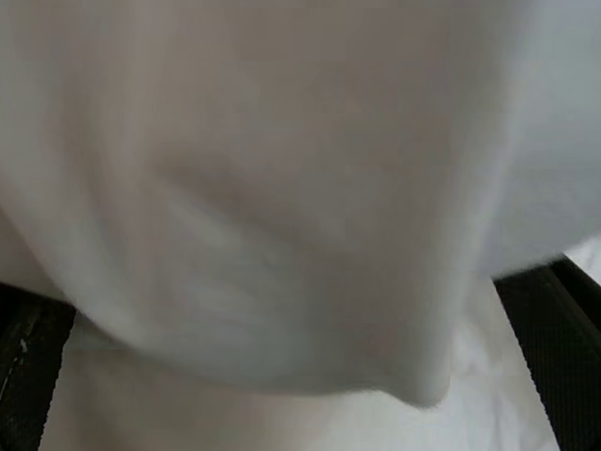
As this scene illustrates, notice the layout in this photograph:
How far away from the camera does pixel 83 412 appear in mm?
125

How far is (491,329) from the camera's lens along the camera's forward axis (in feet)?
0.522

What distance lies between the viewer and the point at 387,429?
152 mm

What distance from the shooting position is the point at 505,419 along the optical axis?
0.562ft

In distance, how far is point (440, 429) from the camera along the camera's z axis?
16.5 cm

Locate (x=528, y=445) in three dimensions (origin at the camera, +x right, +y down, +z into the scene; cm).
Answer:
(7.3, 7.1, 17.5)

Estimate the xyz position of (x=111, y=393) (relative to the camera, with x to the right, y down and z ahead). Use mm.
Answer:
(-48, 42, 127)

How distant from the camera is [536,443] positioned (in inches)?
6.88

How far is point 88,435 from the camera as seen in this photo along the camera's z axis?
0.126 m

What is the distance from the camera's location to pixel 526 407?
169 millimetres

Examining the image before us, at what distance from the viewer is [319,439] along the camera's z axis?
0.141m
